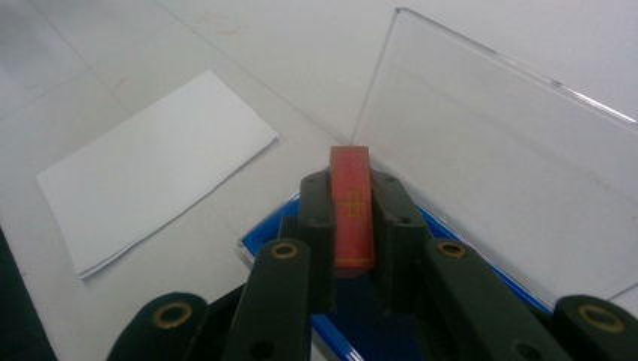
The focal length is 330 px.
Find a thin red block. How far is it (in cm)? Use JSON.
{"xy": [352, 209], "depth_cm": 9.0}
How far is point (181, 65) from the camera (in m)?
0.278
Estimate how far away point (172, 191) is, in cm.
21.3
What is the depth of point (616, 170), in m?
0.194
